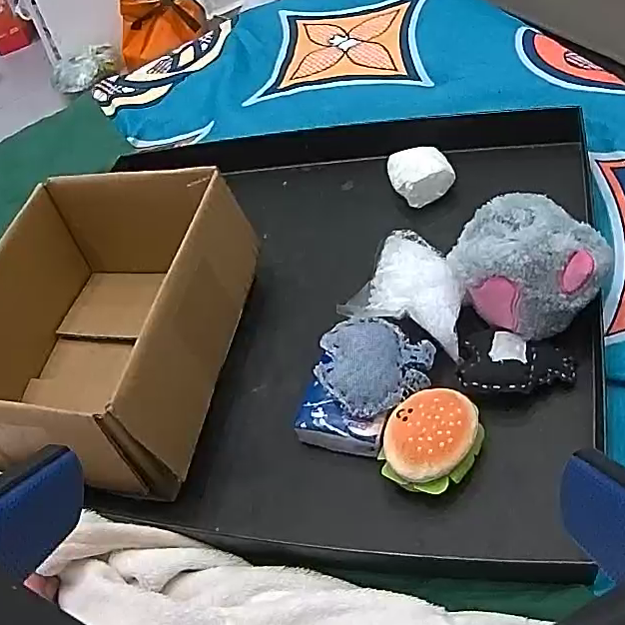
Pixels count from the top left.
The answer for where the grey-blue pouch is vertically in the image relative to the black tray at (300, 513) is up.
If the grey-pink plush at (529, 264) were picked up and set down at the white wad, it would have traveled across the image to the left.
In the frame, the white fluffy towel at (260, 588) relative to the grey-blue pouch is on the left.
